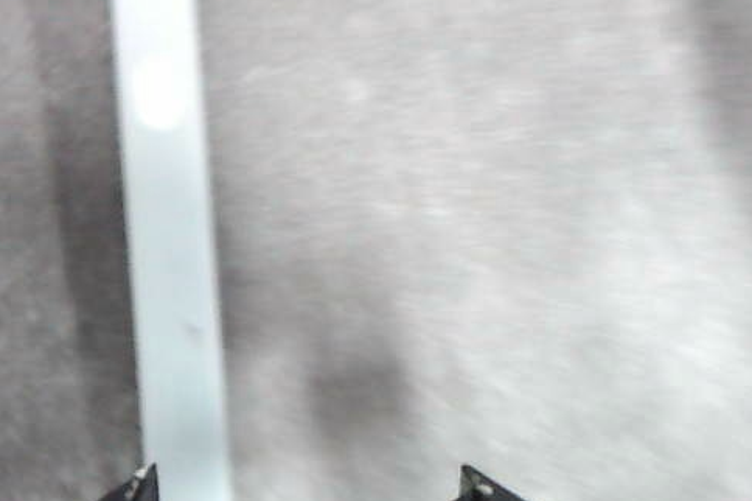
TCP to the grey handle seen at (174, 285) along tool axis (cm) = 5
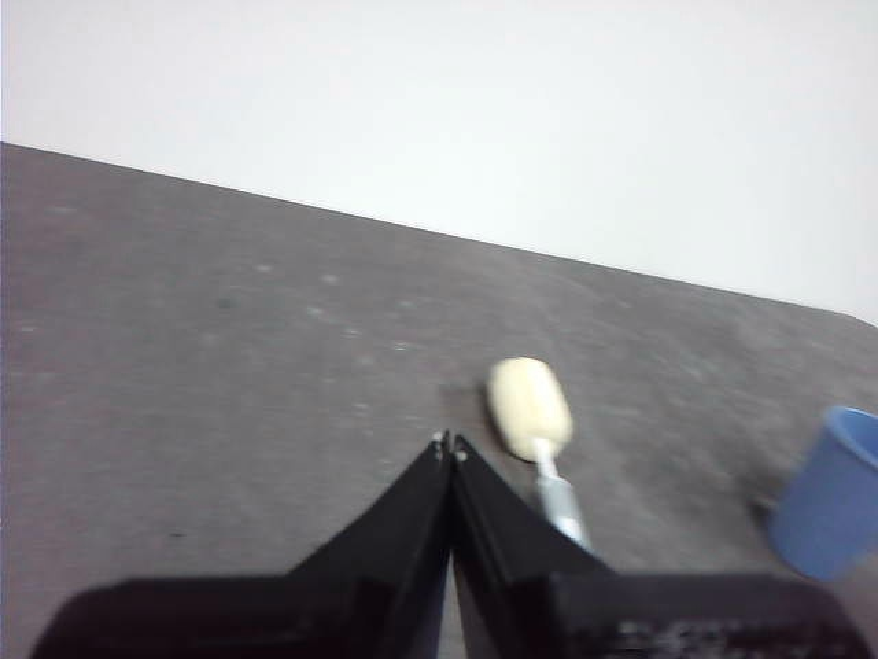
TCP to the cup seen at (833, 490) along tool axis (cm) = 24
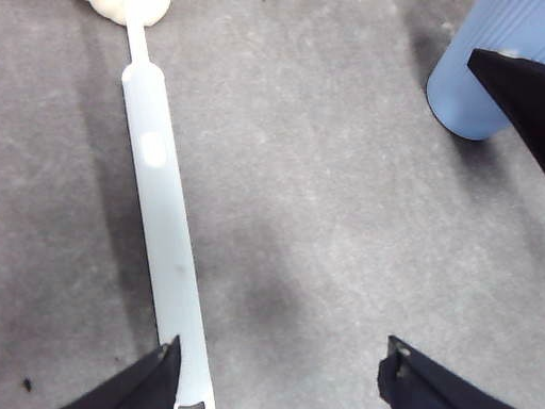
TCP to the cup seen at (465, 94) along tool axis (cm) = 19
